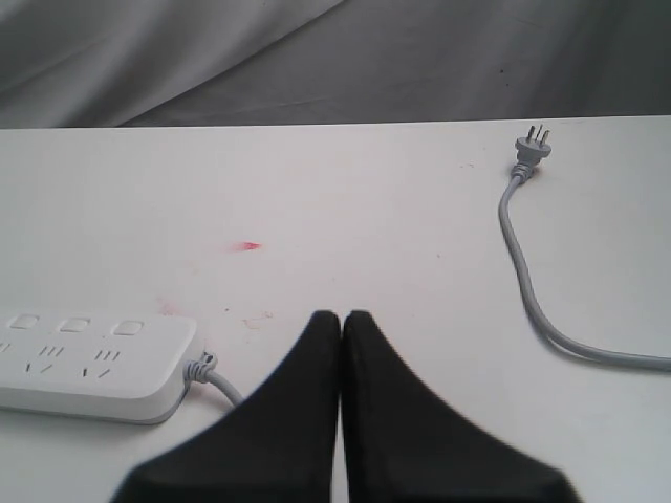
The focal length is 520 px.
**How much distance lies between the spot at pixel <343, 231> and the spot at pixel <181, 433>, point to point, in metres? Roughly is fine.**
0.23

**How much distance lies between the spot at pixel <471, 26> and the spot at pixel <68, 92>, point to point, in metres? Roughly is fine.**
0.99

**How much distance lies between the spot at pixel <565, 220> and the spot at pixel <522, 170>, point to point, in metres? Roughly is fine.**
0.08

